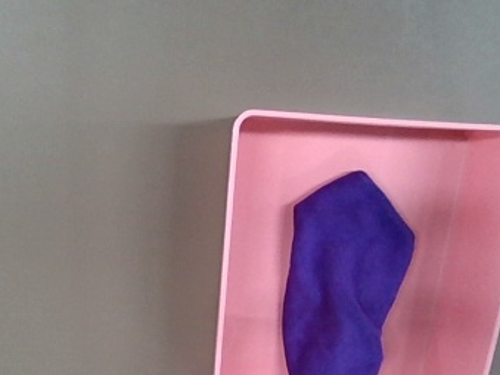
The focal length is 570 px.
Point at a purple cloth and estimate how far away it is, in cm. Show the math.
Position in the image: (351, 250)
Edge pixels: (288, 283), (395, 295)
Apparent size = √((395 − 288)² + (295 − 283)²) = 108 px
Real size ≈ 10.7 cm
Depth = focal length × real size / apparent size = 570 × 10.7 / 108 = 56.5 cm
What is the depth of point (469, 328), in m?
0.522
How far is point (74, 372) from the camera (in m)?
0.593
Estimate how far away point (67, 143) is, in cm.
51.9
